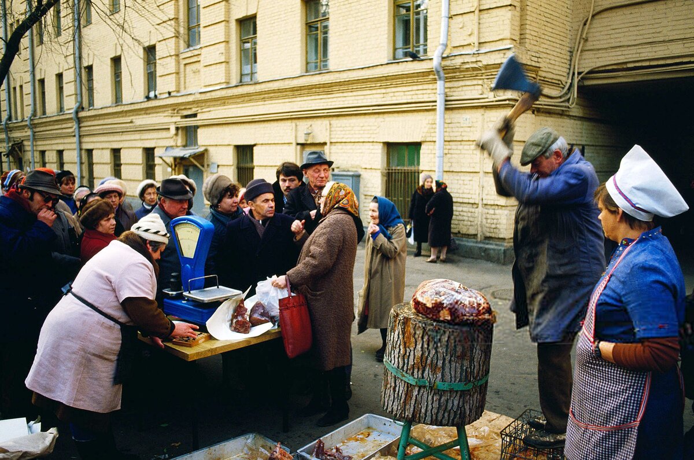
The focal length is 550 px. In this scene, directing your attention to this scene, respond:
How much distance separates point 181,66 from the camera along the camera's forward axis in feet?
58.0

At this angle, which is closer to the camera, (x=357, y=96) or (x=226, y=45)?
(x=357, y=96)

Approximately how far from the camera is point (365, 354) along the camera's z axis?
586 centimetres

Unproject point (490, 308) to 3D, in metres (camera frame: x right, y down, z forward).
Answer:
(0.76, 0.42, 2.91)

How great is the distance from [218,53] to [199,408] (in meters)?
13.3

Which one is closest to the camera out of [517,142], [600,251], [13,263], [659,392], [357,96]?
[659,392]

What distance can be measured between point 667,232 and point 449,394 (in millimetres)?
9460

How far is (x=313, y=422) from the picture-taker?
14.1 feet

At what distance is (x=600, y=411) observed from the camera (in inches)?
96.0

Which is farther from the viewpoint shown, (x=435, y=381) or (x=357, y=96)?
(x=357, y=96)

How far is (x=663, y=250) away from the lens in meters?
2.28

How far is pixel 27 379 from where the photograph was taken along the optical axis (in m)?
3.20

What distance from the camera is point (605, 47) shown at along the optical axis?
1062 centimetres

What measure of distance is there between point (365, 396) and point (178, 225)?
7.22 feet

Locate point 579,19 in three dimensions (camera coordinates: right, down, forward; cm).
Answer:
(464, -419, 1090)

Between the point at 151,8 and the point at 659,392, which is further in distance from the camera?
the point at 151,8

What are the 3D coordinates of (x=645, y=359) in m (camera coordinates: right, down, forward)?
(1.20, 0.52, 2.20)

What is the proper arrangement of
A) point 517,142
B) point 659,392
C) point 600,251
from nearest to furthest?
1. point 659,392
2. point 600,251
3. point 517,142

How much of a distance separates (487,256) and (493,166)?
8.22 m

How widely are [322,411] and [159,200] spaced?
2338 millimetres

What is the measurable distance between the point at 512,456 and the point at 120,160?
68.6 ft

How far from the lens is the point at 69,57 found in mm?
21969

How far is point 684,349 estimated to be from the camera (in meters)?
2.28
